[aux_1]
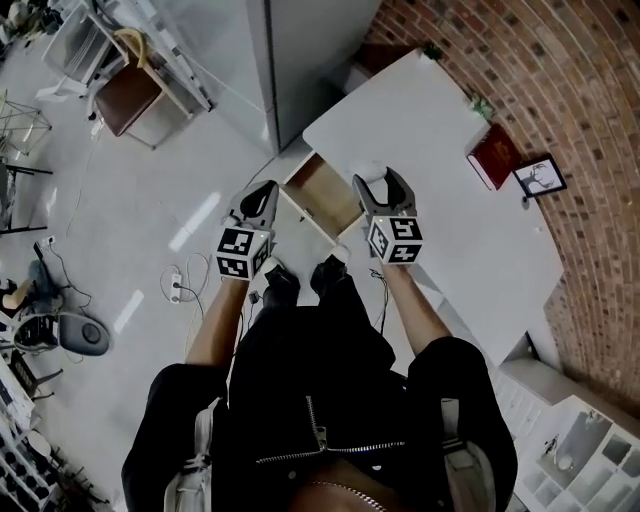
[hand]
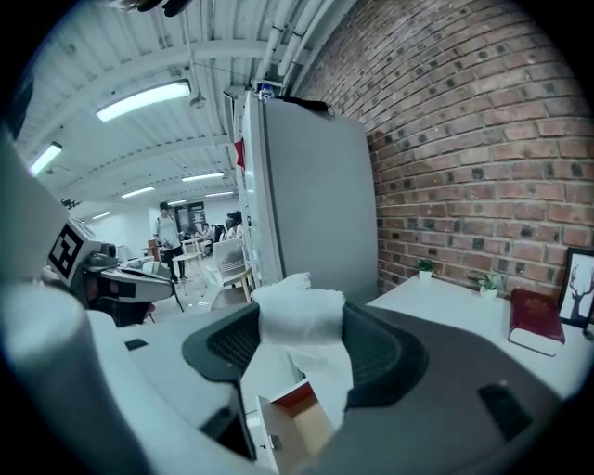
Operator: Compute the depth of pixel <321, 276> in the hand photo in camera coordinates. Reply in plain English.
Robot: Close to 20.9 in.
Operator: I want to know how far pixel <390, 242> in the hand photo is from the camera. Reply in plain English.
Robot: 25.5 in or so.
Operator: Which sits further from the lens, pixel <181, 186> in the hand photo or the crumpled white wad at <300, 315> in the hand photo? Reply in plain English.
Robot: Pixel <181, 186> in the hand photo sits farther back.
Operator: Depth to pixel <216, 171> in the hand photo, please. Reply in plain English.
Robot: It's roughly 137.8 in from the lens.
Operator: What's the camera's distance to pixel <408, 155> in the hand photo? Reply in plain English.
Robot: I'd say 18.1 in.
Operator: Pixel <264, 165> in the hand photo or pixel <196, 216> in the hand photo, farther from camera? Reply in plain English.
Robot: Pixel <196, 216> in the hand photo is further.
